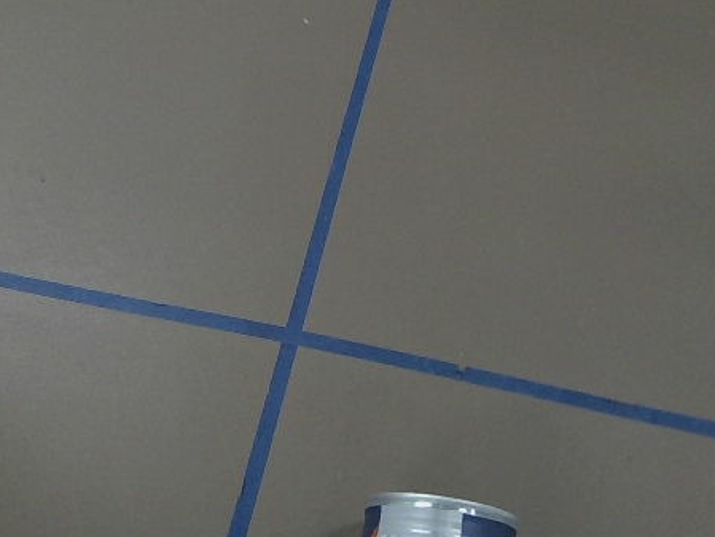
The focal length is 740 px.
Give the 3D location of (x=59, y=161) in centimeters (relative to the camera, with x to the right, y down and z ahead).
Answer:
(-19.8, -7.1, 49.5)

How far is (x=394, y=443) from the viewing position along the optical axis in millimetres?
415

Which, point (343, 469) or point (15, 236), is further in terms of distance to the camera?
point (15, 236)

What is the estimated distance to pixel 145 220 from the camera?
477 millimetres

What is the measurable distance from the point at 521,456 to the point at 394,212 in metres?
0.174

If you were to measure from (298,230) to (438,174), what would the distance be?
0.337 ft

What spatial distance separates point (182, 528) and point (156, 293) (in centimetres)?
14.2

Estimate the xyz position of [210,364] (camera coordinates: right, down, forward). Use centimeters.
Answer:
(-8.6, 5.6, 43.3)

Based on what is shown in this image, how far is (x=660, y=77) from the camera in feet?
1.794

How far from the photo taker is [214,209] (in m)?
0.482

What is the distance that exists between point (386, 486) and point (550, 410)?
10.6 centimetres

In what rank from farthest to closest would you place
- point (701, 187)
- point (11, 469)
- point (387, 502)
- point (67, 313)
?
point (701, 187) > point (67, 313) > point (11, 469) > point (387, 502)

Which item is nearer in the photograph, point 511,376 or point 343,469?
point 343,469

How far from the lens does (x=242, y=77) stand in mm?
533

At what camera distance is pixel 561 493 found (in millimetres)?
405

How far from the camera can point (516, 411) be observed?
16.78 inches

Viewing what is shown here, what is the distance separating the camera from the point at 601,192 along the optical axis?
1.636 feet

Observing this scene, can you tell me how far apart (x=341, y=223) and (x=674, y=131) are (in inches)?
9.66

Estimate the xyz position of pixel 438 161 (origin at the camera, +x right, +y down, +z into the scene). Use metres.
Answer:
(0.055, -0.072, 0.506)

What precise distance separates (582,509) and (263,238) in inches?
9.80

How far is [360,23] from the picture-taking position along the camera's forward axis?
56.1cm

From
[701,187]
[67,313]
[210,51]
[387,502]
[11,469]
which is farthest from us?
[210,51]

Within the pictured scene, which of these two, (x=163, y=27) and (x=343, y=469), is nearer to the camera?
(x=343, y=469)
